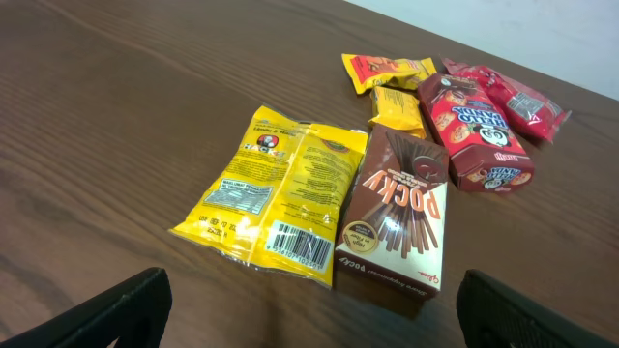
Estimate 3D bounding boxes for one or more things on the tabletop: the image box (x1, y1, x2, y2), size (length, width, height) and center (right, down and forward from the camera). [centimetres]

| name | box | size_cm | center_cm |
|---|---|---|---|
| yellow snack bag | [170, 106, 368, 286] | [16.3, 10.7, 3.2] | [-1.7, 0.2, 26.0] |
| brown Pocky box | [335, 125, 449, 300] | [14.0, 7.4, 3.0] | [7.1, 2.5, 26.0] |

